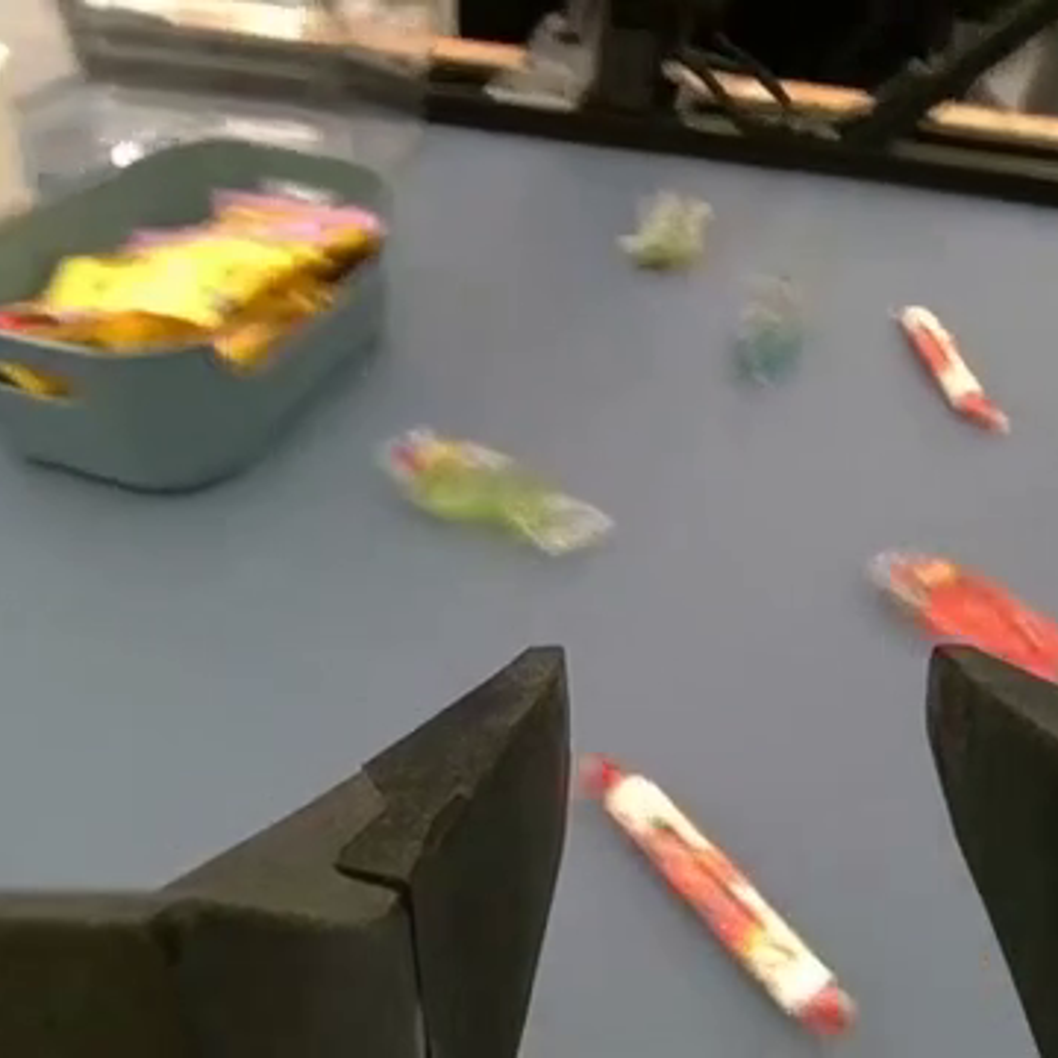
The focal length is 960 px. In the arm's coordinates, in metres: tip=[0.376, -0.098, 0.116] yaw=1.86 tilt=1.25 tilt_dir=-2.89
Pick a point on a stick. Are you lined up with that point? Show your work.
Stick: at (718, 889)
Where the gripper would land, going straight down: below the picture
Offset right in the picture ≈ 0.016 m
Offset up in the picture ≈ 0.042 m
Picture right, in the arm's axes = (cos(yaw), sin(yaw)) = (cos(1.86), sin(1.86)) = (-0.285, 0.958)
Picture up, in the arm's axes = (-sin(yaw), cos(yaw)) = (-0.958, -0.285)
Move = offset right × picture right + offset up × picture up = 0.016 × (-0.285, 0.958) + 0.042 × (-0.958, -0.285) = (-0.045, 0.003) m
Target = tip + move = (0.376, -0.098) + (-0.045, 0.003) = (0.331, -0.095) m
Distance to move = √((-0.045)² + 0.003²) = 0.045 m
Lined up (within 0.02 m)? 0.045 ≥ 0.02, so no
